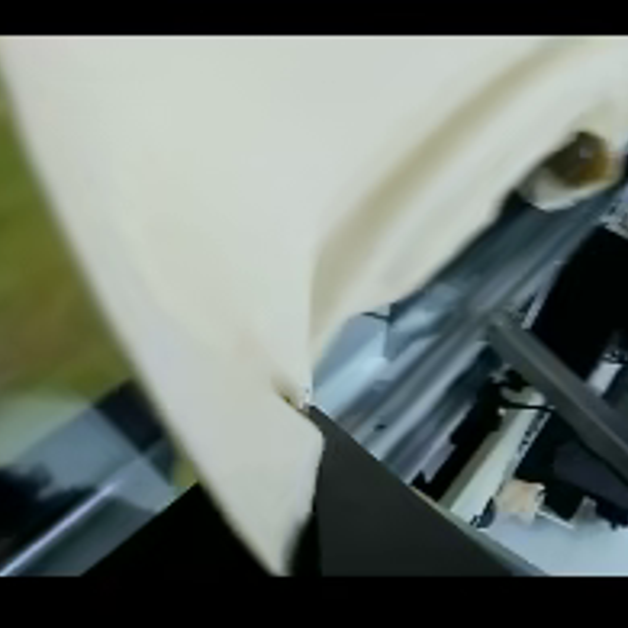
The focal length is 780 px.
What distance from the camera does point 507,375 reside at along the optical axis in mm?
733

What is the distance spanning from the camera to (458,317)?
1.713ft

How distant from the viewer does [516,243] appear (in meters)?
0.54

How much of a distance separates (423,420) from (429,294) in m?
0.16

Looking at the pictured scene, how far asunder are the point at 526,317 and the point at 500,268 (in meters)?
0.16

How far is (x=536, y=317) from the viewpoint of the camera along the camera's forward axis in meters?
0.71

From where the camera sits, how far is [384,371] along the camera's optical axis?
443 mm

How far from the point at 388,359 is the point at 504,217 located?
0.389 ft

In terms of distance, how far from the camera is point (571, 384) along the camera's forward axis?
534 millimetres

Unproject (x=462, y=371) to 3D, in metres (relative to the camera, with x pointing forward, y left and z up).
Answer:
(0.565, -0.108, -0.042)

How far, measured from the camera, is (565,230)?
0.65 meters

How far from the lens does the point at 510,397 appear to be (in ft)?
2.43

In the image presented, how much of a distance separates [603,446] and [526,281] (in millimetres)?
159

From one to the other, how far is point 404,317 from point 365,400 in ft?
0.20

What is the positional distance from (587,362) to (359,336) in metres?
0.40

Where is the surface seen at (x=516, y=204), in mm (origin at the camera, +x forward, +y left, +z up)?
(483, -126, 68)

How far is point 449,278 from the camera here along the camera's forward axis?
445mm

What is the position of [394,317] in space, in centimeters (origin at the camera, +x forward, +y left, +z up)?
(39.6, -4.1, -0.2)
